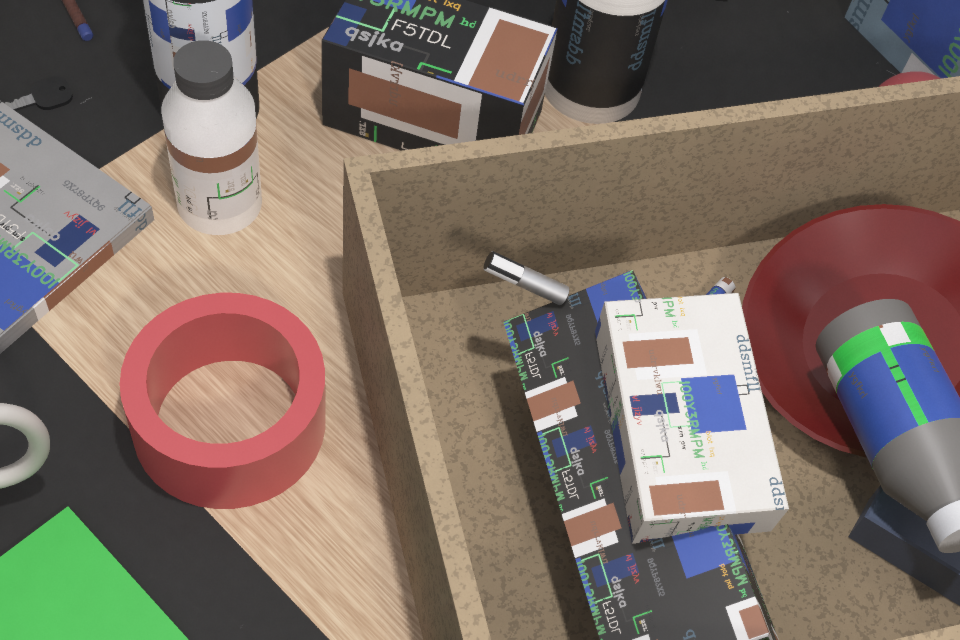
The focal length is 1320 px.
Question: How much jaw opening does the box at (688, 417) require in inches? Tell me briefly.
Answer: Something like 2.8 inches.

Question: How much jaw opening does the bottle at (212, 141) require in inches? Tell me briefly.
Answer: Something like 1.9 inches.

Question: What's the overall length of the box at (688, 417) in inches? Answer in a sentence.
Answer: It measures roughly 4.4 inches.

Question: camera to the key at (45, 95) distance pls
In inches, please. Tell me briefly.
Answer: Looks like 31.9 inches.

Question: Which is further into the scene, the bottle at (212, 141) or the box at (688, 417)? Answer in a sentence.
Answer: The bottle is the more distant one.

